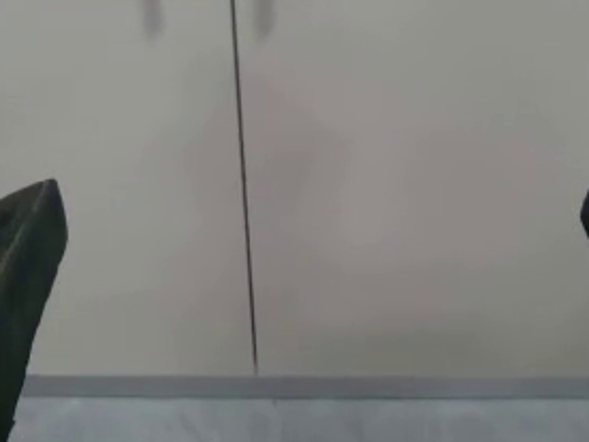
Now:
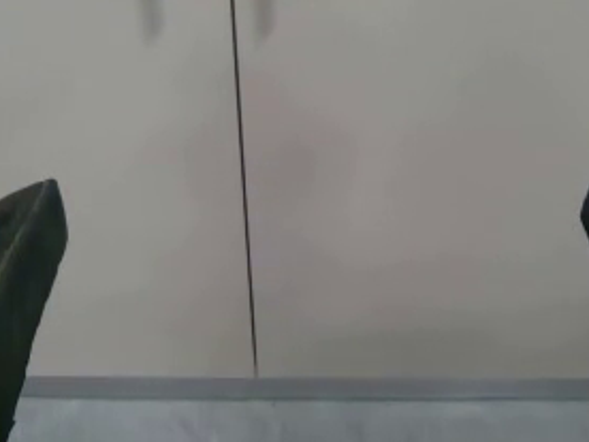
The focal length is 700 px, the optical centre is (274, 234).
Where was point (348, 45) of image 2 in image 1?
[348, 46]
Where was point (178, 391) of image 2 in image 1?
[178, 391]
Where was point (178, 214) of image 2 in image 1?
[178, 214]
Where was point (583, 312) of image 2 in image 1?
[581, 312]
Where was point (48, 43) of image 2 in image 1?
[49, 44]
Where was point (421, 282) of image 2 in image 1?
[420, 282]
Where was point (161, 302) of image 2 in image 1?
[161, 301]
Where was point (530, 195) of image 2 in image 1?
[528, 195]
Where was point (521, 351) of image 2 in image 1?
[520, 350]
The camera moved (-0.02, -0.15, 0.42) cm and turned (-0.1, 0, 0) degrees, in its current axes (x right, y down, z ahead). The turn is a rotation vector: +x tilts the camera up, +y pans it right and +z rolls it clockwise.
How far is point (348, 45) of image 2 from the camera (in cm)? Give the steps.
In image 1: (348, 46)
Lens distortion: small
Corrected for the turn = (348, 46) rotated by (0.1, 0, 0) degrees = (348, 45)
Parallax in x = 348 − 348 = 0 px, too small to triangulate
Estimated depth ≈ 51.0 cm
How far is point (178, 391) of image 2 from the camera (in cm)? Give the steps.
In image 1: (178, 391)
Lens distortion: small
Corrected for the turn = (178, 391) rotated by (0.1, 0, 0) degrees = (178, 390)
Parallax in y = 390 − 391 = -1 px, too small to triangulate
Estimated depth ≈ 86.6 cm
